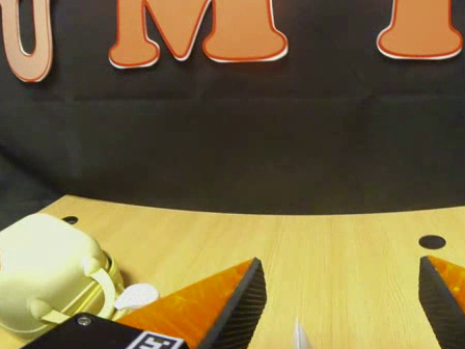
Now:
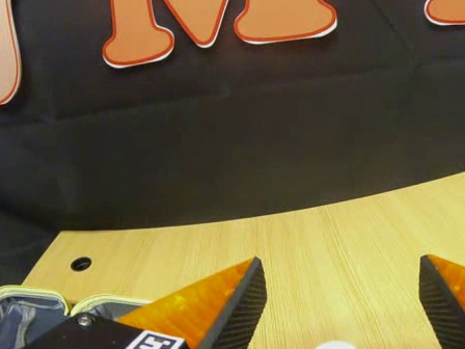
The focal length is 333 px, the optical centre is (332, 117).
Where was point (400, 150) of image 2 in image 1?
[353, 174]
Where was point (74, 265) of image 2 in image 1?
[63, 220]
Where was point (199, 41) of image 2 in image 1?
[177, 54]
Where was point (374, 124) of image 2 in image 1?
[325, 145]
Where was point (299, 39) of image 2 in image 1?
[254, 62]
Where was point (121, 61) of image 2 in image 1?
[121, 63]
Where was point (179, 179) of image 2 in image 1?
[156, 166]
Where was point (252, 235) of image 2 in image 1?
[209, 226]
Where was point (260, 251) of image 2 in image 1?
[206, 240]
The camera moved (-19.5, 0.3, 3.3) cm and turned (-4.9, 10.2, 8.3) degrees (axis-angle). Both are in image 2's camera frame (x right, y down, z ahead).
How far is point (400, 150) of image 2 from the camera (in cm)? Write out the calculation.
In image 1: (353, 174)
Lens distortion: too large to triangulate
Depth by eye ~ 64.0 cm
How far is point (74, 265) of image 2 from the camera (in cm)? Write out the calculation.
In image 1: (63, 220)
Lens distortion: too large to triangulate
Depth by eye ~ 47.6 cm
